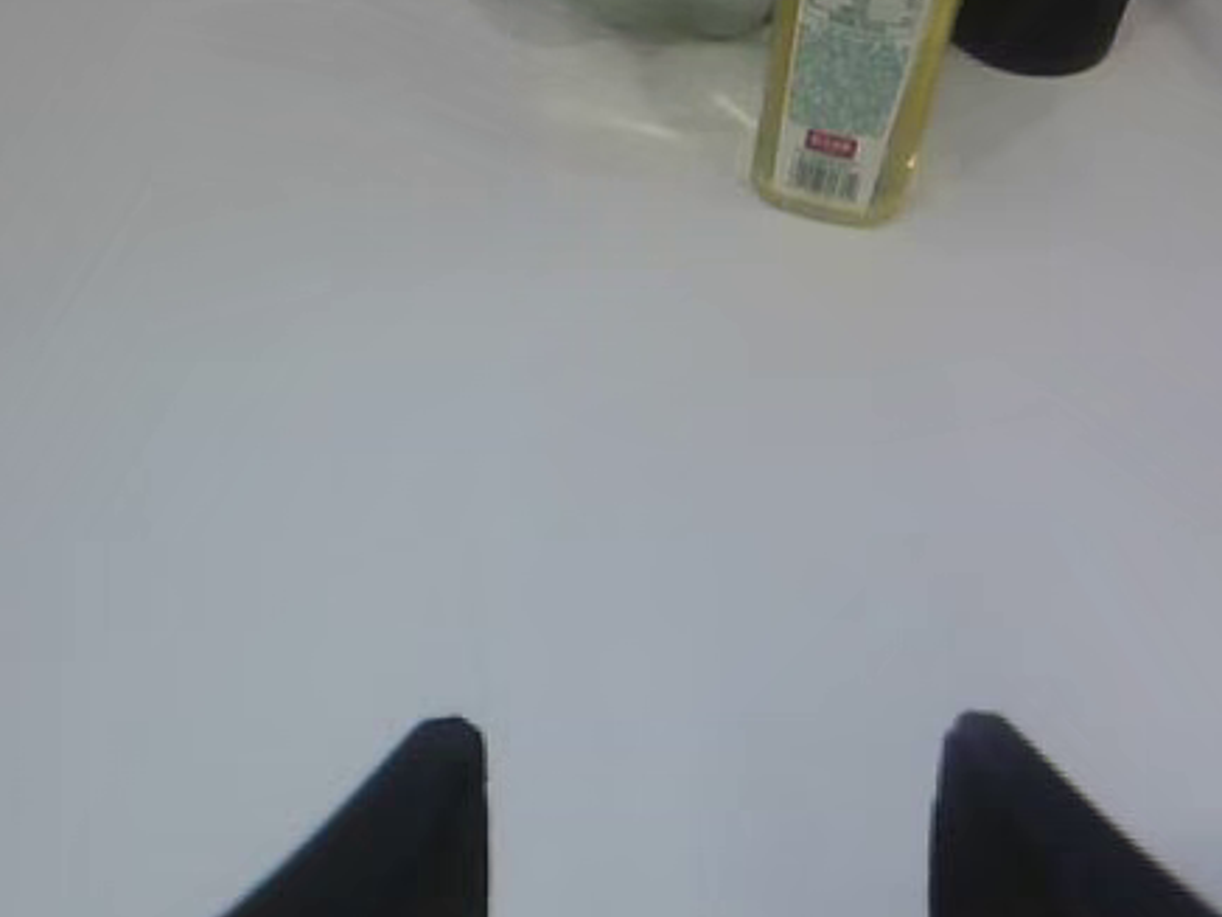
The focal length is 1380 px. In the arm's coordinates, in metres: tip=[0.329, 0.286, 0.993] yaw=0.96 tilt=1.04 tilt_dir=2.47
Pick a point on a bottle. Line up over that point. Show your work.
Bottle: pixel (873, 12)
Where the gripper would land: below the image
Gap right in the image ≈ 0.073 m
Gap up in the image ≈ 0.344 m
Image right, in the arm's axes = (cos(yaw), sin(yaw)) = (cos(0.96), sin(0.96)) = (0.574, 0.819)
Image up, in the arm's axes = (-sin(yaw), cos(yaw)) = (-0.819, 0.574)
Move = gap right × image right + gap up × image up = 0.073 × (0.574, 0.819) + 0.344 × (-0.819, 0.574) = (-0.240, 0.257) m
New position = tip + move = (0.329, 0.286) + (-0.240, 0.257) = (0.089, 0.543) m
Length of the move = √((-0.240)² + 0.257²) = 0.352 m
Lined up before the move (within 0.02 m)? 0.352 ≥ 0.02, so no
